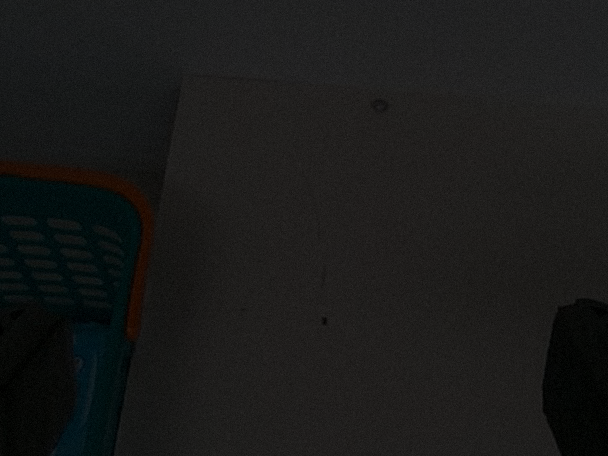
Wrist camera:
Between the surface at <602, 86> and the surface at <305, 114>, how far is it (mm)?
approx 260 mm

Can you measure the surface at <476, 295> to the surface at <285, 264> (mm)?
142 mm

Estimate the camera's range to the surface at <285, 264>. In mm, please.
Looks like 482 mm.

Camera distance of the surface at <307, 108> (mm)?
Maybe 562 mm.

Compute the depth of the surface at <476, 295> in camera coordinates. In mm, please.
The depth is 472 mm.

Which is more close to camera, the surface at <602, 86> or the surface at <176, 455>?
The surface at <176, 455>.

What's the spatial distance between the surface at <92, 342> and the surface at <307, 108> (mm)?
Roughly 261 mm in a straight line.

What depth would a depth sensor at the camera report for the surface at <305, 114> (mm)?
Roughly 558 mm.

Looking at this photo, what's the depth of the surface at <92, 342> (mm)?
Around 537 mm.

